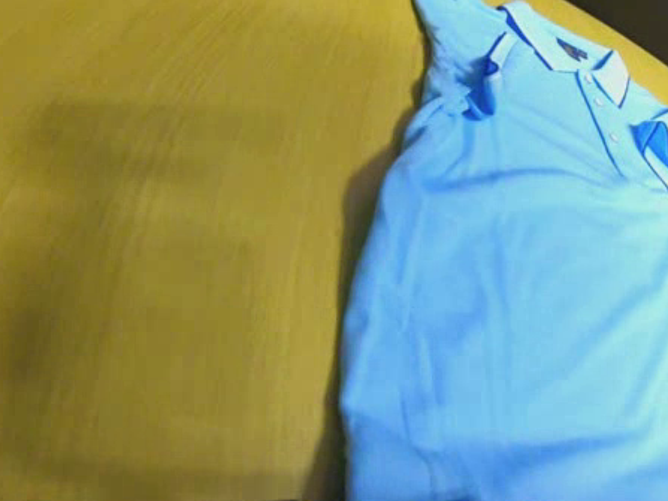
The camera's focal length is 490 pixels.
Query: how far away is the round wooden table @ (45, 251) from point (305, 293)
Result: 10.2 cm.
Query: how far away is point (426, 465) from the light blue shirt @ (553, 326)
Result: 10.5 cm.
Query: how far away is point (365, 106) from point (42, 216)
Result: 17.1 cm.
Query: how far away is point (386, 225) from point (597, 65)
Result: 39.3 cm.
Query: Which of the round wooden table @ (45, 251) or the light blue shirt @ (553, 326) is the shorter distance from the camera?
Result: The round wooden table.
Query: Find which of point (483, 72) and point (365, 106) lies farther from the camera.
Result: Point (483, 72).
